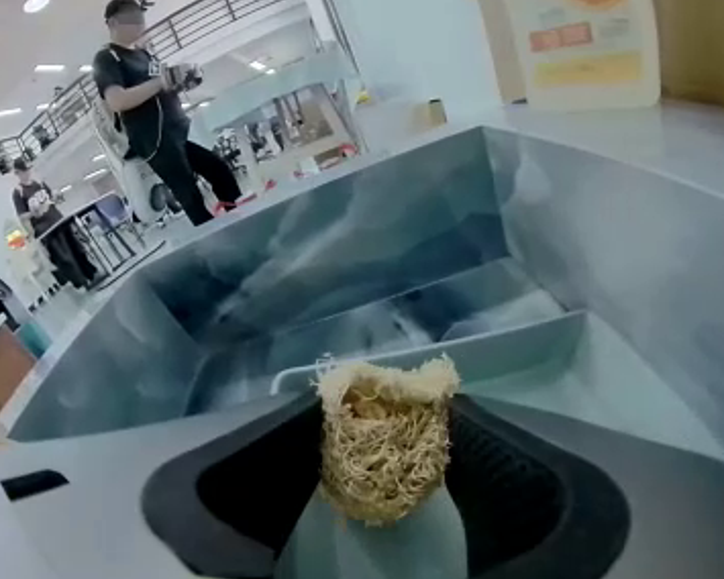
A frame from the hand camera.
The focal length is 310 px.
<question>Guess how far the scrubber located at column 388, row 443 is from the lens. [cm] Answer in a sentence.</question>
<answer>The scrubber located at column 388, row 443 lies at roughly 9.3 cm from the camera.</answer>
<question>between the surface at column 641, row 294 and the surface at column 343, row 123 which is further from camera
Answer in a sentence.</question>
<answer>Between the surface at column 343, row 123 and the surface at column 641, row 294, the one that lies farther from the camera is the surface at column 343, row 123.</answer>
<question>Give the depth of the surface at column 313, row 102 relative to the camera. [cm] Answer in a sentence.</question>
<answer>From the viewpoint of this photo, the surface at column 313, row 102 is 109.8 cm away.</answer>
<question>Now find how far the surface at column 313, row 102 is from the scrubber located at column 388, row 443. [cm] Answer in a sentence.</question>
<answer>The real-world distance between the scrubber located at column 388, row 443 and the surface at column 313, row 102 is approximately 129.9 cm.</answer>
<question>Does the surface at column 194, row 5 or the surface at column 510, row 190 sit farther from the camera? Answer in a sentence.</question>
<answer>Between the surface at column 510, row 190 and the surface at column 194, row 5, the one that lies farther from the camera is the surface at column 194, row 5.</answer>
